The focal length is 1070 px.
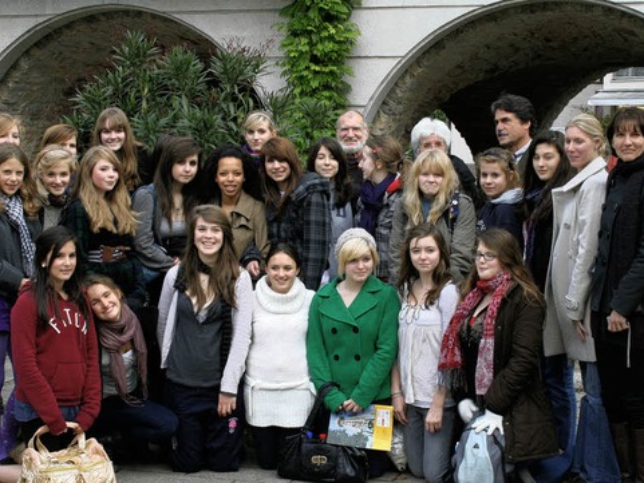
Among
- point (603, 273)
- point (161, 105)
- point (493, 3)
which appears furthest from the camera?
point (493, 3)

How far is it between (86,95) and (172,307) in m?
2.71

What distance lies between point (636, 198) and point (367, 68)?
264 inches

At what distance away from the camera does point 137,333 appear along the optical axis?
6016 mm

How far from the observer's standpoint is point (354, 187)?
697 cm

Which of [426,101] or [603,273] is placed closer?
[603,273]

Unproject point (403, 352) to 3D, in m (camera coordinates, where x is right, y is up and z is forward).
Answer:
(0.46, -0.63, 6.02)

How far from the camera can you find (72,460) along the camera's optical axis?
5243 mm

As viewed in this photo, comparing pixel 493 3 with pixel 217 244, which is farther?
pixel 493 3

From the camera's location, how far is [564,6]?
1097 cm

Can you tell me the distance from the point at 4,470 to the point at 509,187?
3.24 meters

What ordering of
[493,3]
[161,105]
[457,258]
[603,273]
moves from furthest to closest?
[493,3] → [161,105] → [457,258] → [603,273]

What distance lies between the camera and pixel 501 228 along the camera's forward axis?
19.9ft

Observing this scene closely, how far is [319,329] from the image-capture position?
6120 millimetres

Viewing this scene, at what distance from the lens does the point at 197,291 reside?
6093 millimetres

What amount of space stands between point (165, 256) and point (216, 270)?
552 mm

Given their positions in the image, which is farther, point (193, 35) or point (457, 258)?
point (193, 35)

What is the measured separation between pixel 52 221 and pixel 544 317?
2.89m

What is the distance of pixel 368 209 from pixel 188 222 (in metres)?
1.18

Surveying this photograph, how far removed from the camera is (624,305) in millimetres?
5113

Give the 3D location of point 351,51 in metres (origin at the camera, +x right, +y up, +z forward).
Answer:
(0.32, 2.06, 11.60)

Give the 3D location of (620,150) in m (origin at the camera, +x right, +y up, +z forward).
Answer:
(1.48, 0.45, 5.28)

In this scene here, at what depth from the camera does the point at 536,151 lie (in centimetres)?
594
